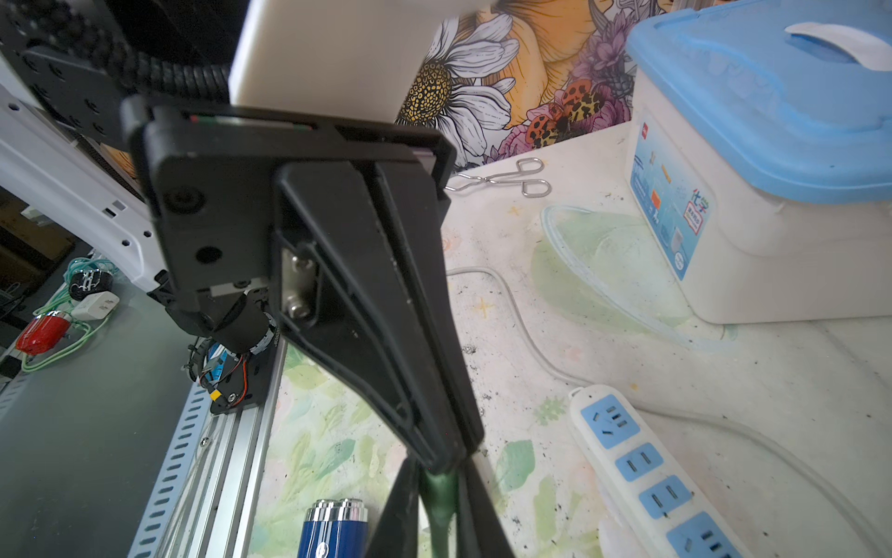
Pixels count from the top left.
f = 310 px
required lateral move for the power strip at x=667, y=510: right
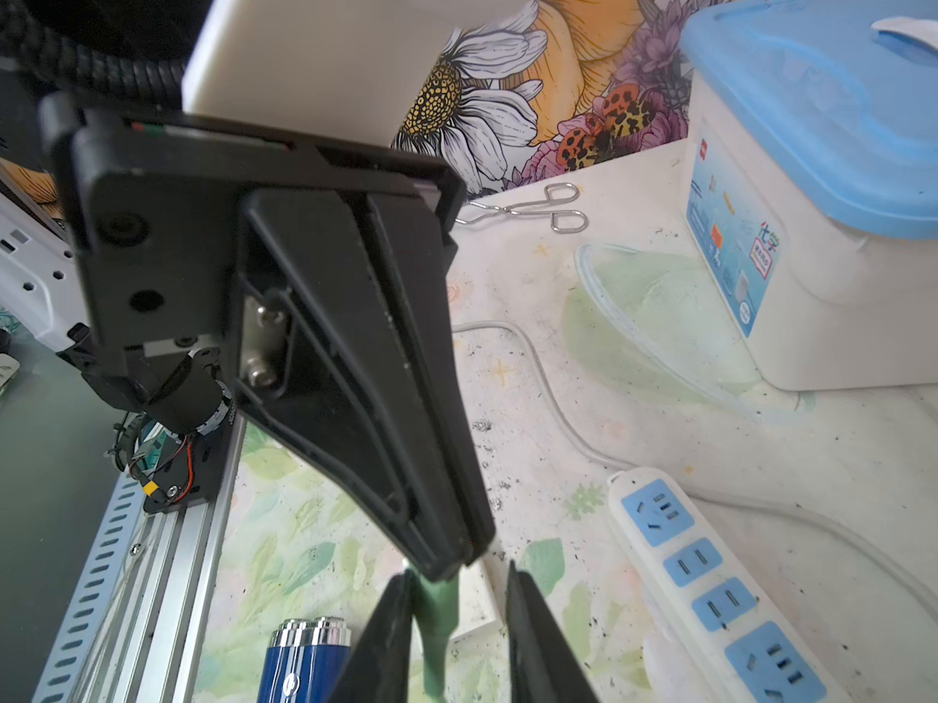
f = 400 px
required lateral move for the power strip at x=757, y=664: right
